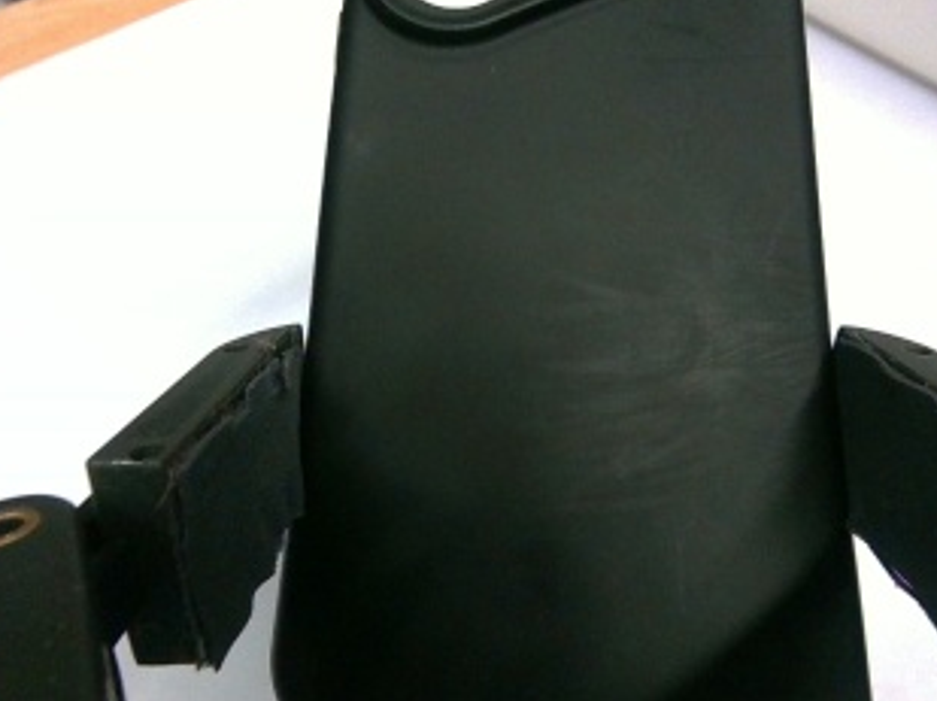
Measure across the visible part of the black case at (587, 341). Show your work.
Actual size ≈ 7.8 cm
Endpoints: (311, 343), (827, 340)
Size in pixels = √((827 − 311)² + (343 − 340)²) = 516 px
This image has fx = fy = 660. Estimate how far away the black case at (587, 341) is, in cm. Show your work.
Depth = focal length × actual size / size in pixels = 660 × 7.8 / 516 = 10.0 cm
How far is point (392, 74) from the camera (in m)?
0.120
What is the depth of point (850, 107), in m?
0.281
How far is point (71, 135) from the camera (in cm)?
26.8
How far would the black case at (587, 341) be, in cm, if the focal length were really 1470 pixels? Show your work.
Depth = focal length × actual size / size in pixels = 1470 × 7.8 / 516 = 22.2 cm
